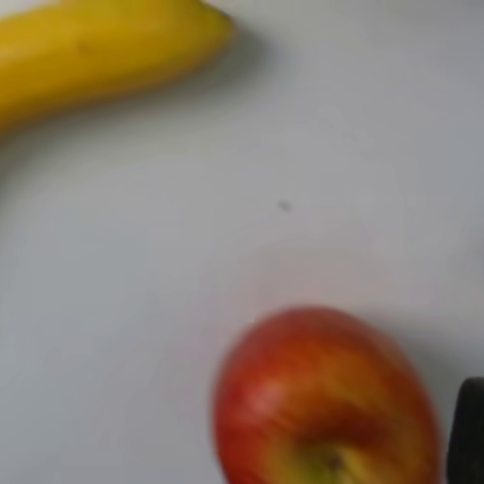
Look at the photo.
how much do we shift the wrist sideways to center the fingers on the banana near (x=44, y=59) Should be 0.054 meters to the left.
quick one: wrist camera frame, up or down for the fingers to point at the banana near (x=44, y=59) Move the hand up.
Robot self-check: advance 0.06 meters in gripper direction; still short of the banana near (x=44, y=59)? yep
